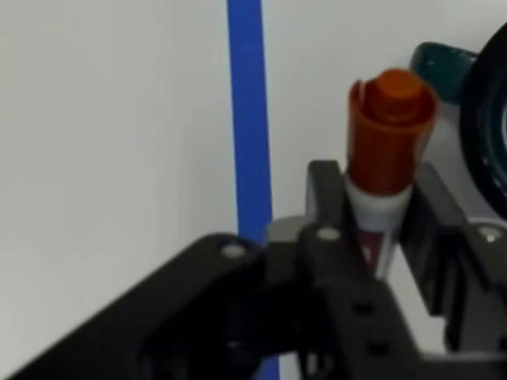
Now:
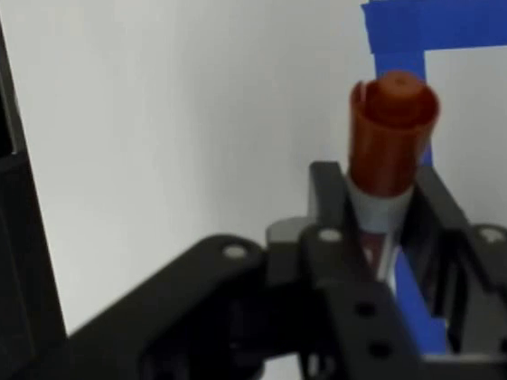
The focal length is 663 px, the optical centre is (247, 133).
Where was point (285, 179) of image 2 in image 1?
[156, 86]
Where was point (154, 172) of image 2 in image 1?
[54, 91]
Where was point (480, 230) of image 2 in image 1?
on the gripper
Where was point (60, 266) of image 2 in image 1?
out of view
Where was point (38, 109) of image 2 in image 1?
out of view
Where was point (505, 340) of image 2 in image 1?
on the gripper
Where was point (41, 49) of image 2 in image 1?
out of view
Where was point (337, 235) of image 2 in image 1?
on the gripper
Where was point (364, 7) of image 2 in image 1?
out of view
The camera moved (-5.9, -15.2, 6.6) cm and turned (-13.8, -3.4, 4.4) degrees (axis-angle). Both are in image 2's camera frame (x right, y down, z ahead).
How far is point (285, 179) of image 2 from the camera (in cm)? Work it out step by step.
Match in image 1: (156, 86)
Lens distortion: small
Corrected for the turn = (156, 86) rotated by (13.8, 3.4, -4.4) degrees = (183, -73)
Disparity in y = -73 − 179 = -252 px
Pixels from centre = -73 − 133 = -206 px
Depth = (focal length × move down − pixels from centre × move ahead) ÷ disparity = (663 × (-15.2) − (-206) × 6.6) ÷ (-252) = (-10077.6 − (-1359.6)) ÷ (-252) = -8718 ÷ (-252) = 34.6 cm
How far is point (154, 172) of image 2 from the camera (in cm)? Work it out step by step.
Match in image 1: (54, 91)
Lens distortion: small
Corrected for the turn = (54, 91) rotated by (13.8, 3.4, -4.4) degrees = (80, -59)
Disparity in y = -59 − 172 = -231 px
Pixels from centre = -59 − 133 = -192 px
Depth = (focal length × move down − pixels from centre × move ahead) ÷ disparity = (663 × (-15.2) − (-192) × 6.6) ÷ (-231) = (-10077.6 − (-1267.2)) ÷ (-231) = -8810.4 ÷ (-231) = 38.1 cm
